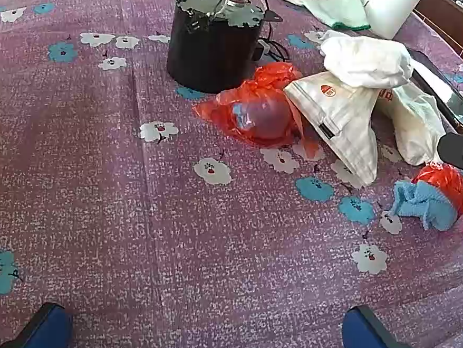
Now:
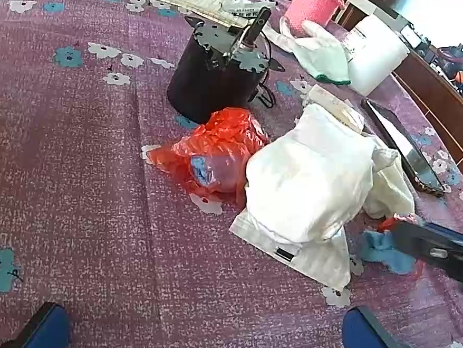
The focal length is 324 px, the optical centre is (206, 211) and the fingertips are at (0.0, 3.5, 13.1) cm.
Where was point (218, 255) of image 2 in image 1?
[226, 229]
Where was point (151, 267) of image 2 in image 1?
[150, 251]
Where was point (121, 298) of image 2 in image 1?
[118, 287]
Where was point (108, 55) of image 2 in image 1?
[102, 42]
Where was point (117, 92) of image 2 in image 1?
[113, 76]
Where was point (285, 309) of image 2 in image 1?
[306, 282]
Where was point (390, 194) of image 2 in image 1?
[428, 136]
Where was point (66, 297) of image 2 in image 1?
[63, 292]
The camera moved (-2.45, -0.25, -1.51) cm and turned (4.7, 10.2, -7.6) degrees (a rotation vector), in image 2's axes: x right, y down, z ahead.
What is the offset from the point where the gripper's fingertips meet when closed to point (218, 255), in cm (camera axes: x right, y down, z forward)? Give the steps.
In image 1: (226, 229)
Lens distortion: small
Corrected for the turn = (226, 229) rotated by (-4.7, -10.2, 7.6) degrees = (164, 255)
Disparity in x = 164 - 218 = -54 px
Pixels from centre = 164 - 206 = -42 px
Depth = (focal length * move right - pixels from centre * move ahead) / disparity = (324 * (-2.45) - (-42) * (-1.51)) / (-54) = (-793.8 - 63.42) / (-54) = -857.22 / (-54) = 15.9 cm
Right of the camera = (x - centre x) * depth / focal length = (218 - 206) * 15.9 / 324 = 0.6 cm
Down from the camera = (y - centre y) * depth / focal length = (255 - 211) * 15.9 / 324 = 2.2 cm
Offset = (right, down, depth) - fingertips = (0.6, 2.2, 15.9) - (0.0, 3.5, 13.1) = (0.6, -1.3, 2.8) cm
Between the fingers? no
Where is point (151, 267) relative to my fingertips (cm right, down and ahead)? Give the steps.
In image 1: (150, 251)
Lens distortion: small
Corrected for the turn = (150, 251) rotated by (-4.7, -10.2, 7.6) degrees = (80, 269)
Disparity in x = 80 - 151 = -71 px
Pixels from centre = 80 - 206 = -126 px
Depth = (focal length * move right - pixels from centre * move ahead) / disparity = (324 * (-2.45) - (-126) * (-1.51)) / (-71) = (-793.8 - 190.26) / (-71) = -984.06 / (-71) = 13.9 cm
Right of the camera = (x - centre x) * depth / focal length = (151 - 206) * 13.9 / 324 = -2.4 cm
Down from the camera = (y - centre y) * depth / focal length = (267 - 211) * 13.9 / 324 = 2.4 cm
Offset = (right, down, depth) - fingertips = (-2.4, 2.4, 13.9) - (0.0, 3.5, 13.1) = (-2.4, -1.1, 0.8) cm
Between the fingers? maybe
